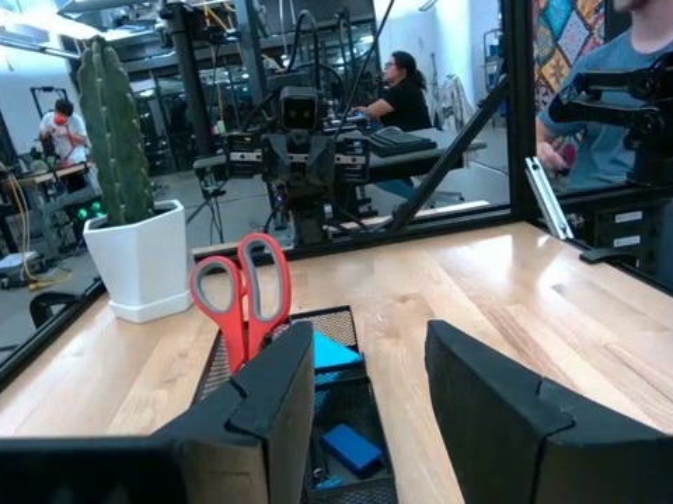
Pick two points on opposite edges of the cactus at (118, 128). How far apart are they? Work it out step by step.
Real span ≈ 6.7 cm
Edges: (89, 136), (139, 124)
Span in the image = √((139 − 89)² + (136 − 124)²) = 51 px
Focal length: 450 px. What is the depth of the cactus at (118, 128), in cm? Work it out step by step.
Depth = focal length × real span / span in the image = 450 × 6.7 / 51 = 59.1 cm
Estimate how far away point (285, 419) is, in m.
0.069
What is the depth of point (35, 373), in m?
0.545
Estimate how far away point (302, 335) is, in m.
0.095
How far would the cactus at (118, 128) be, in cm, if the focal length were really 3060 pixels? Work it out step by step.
Depth = focal length × real span / span in the image = 3060 × 6.7 / 51 = 402.0 cm
